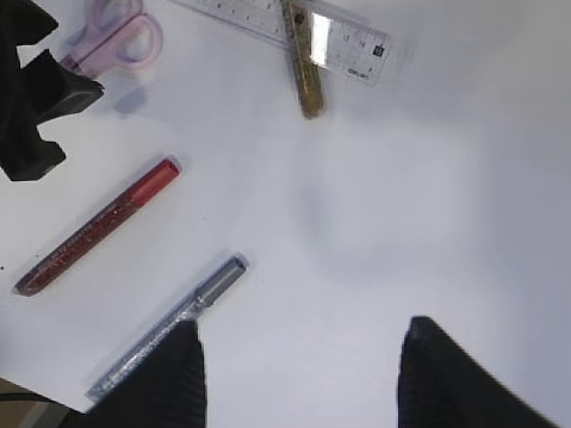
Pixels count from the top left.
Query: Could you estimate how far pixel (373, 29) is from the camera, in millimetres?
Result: 336 millimetres.
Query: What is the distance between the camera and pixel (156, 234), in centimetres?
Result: 36.9 centimetres.
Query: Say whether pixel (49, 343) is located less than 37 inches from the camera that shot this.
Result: Yes.
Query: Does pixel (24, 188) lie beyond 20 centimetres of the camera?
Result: Yes.
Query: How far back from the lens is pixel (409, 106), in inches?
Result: 13.2 inches.
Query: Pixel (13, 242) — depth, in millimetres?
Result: 389 millimetres.
